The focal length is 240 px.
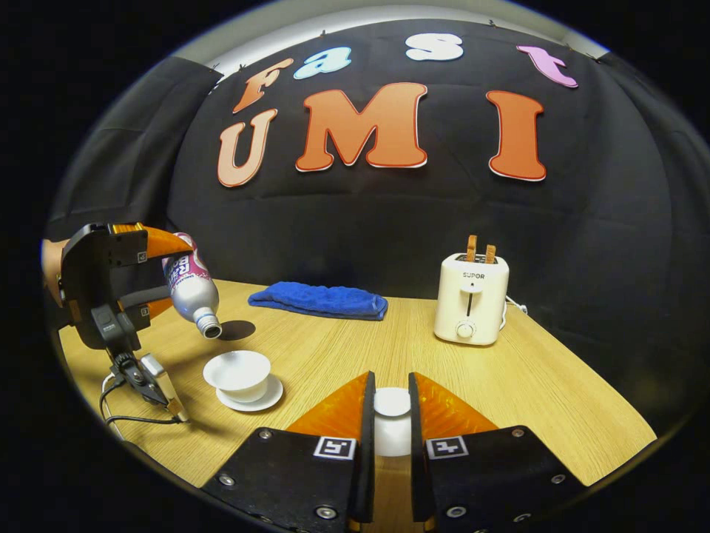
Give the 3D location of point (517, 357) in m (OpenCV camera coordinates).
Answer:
(0.256, 0.167, 0.289)

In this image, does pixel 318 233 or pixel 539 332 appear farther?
pixel 318 233

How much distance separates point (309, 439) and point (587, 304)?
28.09 inches

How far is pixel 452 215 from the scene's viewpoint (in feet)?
1.681

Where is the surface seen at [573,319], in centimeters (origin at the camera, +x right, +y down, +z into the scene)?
(58.8, 16.4, 42.5)

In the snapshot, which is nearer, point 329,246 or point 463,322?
point 463,322

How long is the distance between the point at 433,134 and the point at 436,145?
0.035 m

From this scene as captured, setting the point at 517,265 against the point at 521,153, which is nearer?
the point at 521,153

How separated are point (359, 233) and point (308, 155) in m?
0.297

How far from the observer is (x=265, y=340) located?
407 mm

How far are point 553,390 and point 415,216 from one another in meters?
0.498

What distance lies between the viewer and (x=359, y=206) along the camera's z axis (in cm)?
58.9

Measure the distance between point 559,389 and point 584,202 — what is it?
0.498 metres

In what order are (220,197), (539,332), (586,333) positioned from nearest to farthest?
(539,332) → (586,333) → (220,197)

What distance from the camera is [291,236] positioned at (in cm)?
68.2

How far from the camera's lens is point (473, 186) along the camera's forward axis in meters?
0.470

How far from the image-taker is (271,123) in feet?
2.014

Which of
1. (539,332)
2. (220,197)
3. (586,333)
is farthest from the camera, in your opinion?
(220,197)

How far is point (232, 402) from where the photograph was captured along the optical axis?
19.8 centimetres

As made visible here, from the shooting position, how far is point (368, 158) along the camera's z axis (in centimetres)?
54.2

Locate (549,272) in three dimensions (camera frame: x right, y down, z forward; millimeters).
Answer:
(479, 12, 442)

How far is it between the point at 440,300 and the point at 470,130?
0.454 m

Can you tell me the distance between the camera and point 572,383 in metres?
0.180
